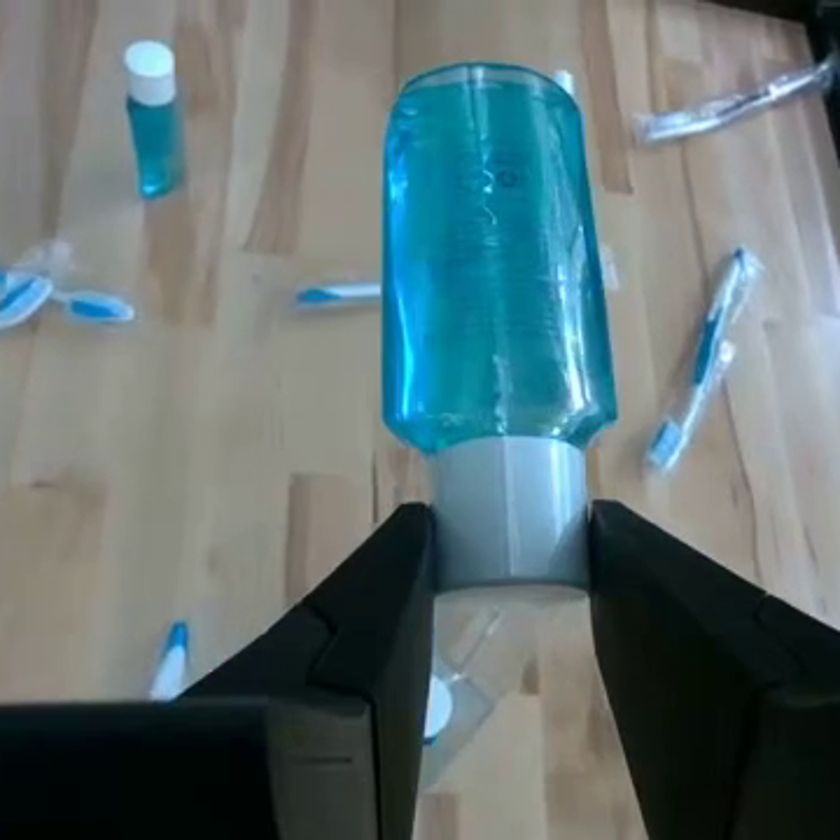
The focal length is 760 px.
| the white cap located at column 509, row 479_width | 2 centimetres |
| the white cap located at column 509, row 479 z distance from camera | 10 centimetres |
